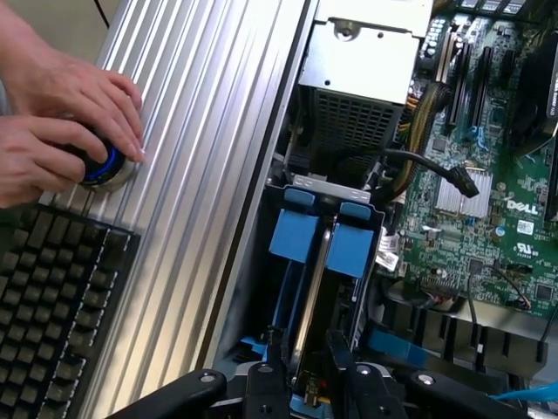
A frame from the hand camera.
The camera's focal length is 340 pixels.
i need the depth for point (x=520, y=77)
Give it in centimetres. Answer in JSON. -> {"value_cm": 31.2}
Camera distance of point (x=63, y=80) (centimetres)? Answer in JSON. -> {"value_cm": 31.7}
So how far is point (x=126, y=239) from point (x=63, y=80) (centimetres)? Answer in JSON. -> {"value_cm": 16.0}
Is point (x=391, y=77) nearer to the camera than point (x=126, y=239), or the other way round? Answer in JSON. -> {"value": "point (x=391, y=77)"}
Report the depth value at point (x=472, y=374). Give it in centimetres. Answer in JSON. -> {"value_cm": 16.9}
